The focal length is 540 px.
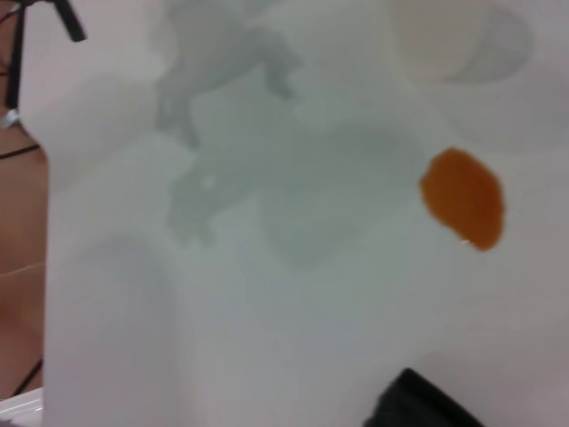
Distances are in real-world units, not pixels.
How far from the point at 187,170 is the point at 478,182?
179mm

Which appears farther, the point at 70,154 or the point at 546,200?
the point at 70,154

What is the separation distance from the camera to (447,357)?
27.2 centimetres

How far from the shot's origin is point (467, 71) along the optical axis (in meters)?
0.354

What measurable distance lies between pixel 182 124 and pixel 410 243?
0.175m

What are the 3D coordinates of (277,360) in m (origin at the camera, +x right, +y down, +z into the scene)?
(-0.004, 0.076, 0.284)

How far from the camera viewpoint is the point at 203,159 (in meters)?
0.356

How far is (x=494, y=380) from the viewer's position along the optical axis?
264 mm

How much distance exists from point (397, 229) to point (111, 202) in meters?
0.180

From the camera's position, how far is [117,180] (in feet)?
1.178

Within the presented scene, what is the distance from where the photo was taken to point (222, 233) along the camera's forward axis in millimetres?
325

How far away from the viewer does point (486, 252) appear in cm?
29.4

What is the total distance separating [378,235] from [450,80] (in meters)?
0.121

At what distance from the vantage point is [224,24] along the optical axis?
0.418m

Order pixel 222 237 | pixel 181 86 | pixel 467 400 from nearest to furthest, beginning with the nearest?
pixel 467 400
pixel 222 237
pixel 181 86

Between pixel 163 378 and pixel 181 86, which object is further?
pixel 181 86

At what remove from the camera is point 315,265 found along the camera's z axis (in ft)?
0.997

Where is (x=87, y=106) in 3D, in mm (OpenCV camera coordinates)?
(-141, -77, 398)

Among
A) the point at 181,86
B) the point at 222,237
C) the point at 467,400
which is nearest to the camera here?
the point at 467,400

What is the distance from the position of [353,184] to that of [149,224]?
12.7 centimetres

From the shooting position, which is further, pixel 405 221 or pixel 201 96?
pixel 201 96

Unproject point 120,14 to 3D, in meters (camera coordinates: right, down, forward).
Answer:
(-0.132, -0.160, 0.445)

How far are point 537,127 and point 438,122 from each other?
0.186 feet
